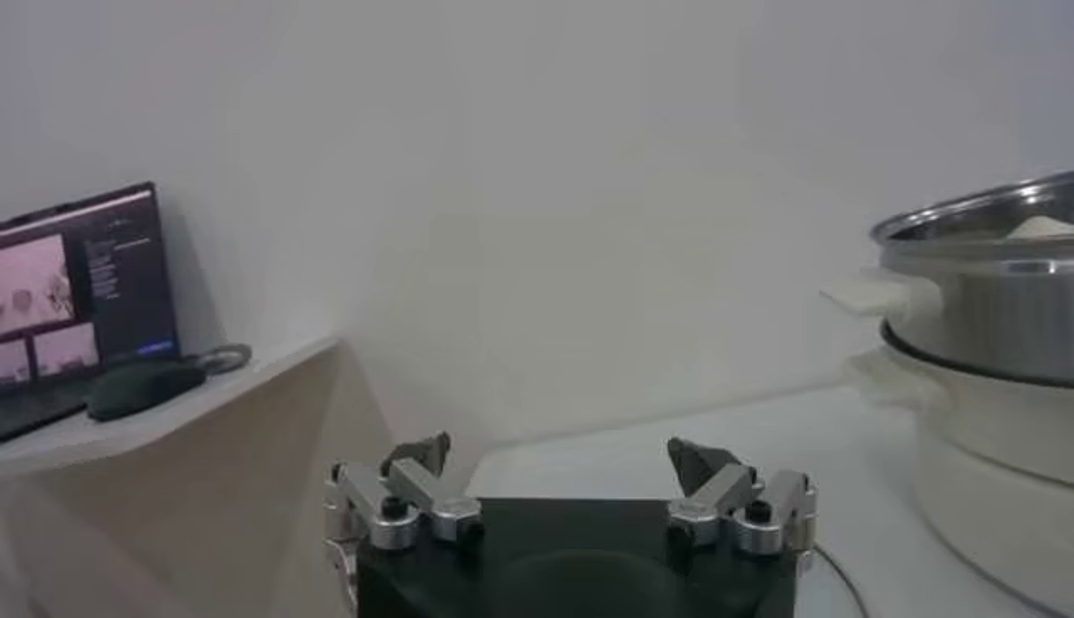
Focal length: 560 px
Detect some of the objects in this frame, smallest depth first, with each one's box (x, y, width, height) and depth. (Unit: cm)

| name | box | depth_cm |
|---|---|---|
| white electric steamer pot | [824, 173, 250, 443] | 28.9 |
| black computer mouse | [87, 361, 119, 61] | 50.7 |
| black laptop | [0, 183, 180, 257] | 78.4 |

